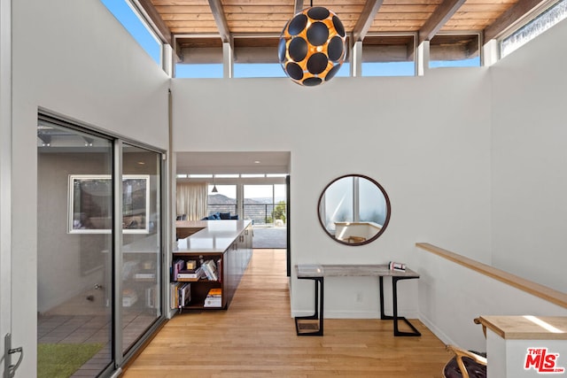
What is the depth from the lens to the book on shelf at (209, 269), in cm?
367.2
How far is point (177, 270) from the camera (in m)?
3.62
